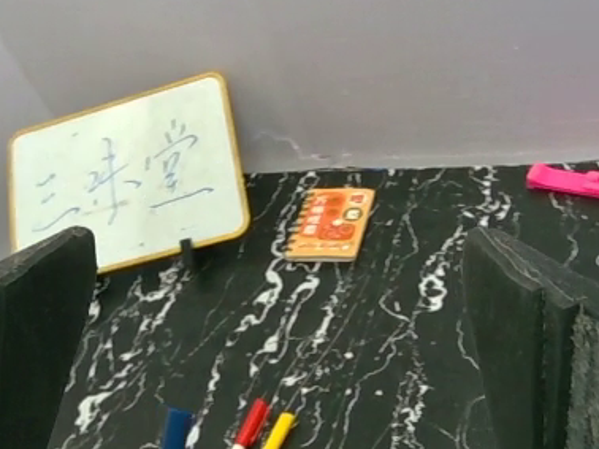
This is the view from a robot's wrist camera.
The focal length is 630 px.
Please give distance of pixel 374,15 from pixel 45,189. Measure in centimetres. -> 45.0 cm
How far is pixel 433,164 from me, looking through this camera? Measure in centimetres. -> 71.1 cm
what depth is pixel 45,189 at
Measure in centimetres. -> 77.0 cm
Compute the norm of the vector from pixel 512,194 to pixel 458,438. Measure in centimetres. -> 26.9 cm
Tell me: pixel 458,438 or pixel 512,194, which is nearer the camera? -> Pixel 458,438
how far between pixel 492,399 and pixel 330,119
Measure in centimetres. -> 63.6 cm
